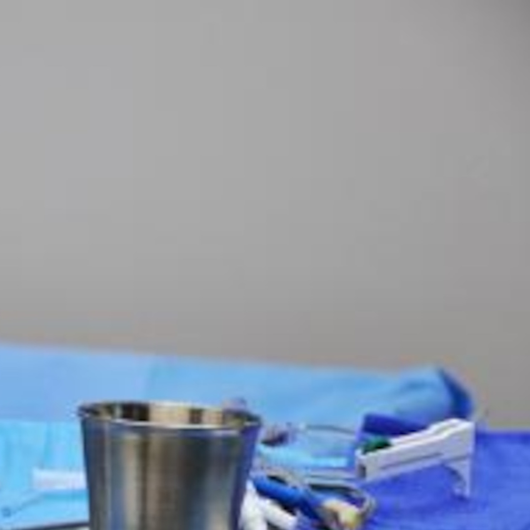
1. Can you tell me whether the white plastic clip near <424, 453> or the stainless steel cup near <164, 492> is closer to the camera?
The stainless steel cup
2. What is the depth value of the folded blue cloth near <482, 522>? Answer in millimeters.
977 mm
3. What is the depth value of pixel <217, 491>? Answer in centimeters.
87.4 cm
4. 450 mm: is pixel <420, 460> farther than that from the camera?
Yes
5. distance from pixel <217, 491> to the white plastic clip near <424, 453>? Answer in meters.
0.212 m
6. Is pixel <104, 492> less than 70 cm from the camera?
No
